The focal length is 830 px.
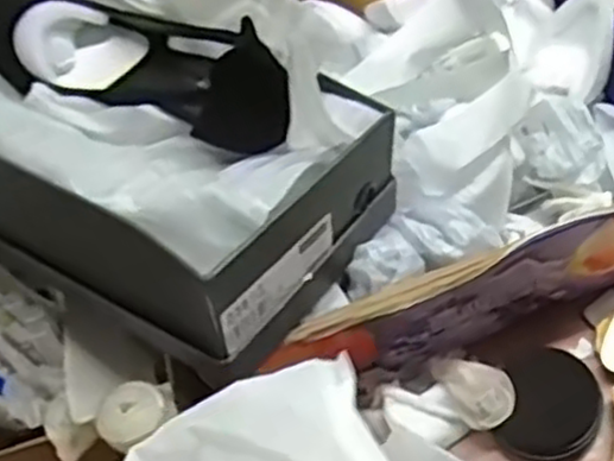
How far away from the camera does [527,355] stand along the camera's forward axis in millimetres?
646

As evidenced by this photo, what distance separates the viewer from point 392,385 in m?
0.64

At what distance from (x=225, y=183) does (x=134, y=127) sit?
0.338 ft

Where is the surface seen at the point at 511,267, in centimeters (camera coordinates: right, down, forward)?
(14.7, 2.5, 59.1)

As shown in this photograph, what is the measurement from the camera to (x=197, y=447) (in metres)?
0.45

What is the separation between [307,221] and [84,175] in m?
0.12

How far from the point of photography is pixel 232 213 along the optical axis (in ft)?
1.64

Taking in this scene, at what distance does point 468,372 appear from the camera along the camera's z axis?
2.083 feet

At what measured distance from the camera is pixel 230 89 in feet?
1.73

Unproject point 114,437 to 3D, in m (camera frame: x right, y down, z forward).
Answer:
(-0.104, 0.122, 0.521)

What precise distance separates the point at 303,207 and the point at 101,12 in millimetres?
200

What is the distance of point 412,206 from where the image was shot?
24.90 inches

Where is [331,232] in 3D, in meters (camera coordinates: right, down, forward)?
(0.020, 0.002, 0.560)

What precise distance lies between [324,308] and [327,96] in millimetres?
141

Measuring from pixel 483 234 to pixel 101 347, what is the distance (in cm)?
27.8

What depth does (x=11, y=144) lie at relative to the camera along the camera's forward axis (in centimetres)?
54.5

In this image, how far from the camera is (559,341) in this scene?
67.8cm
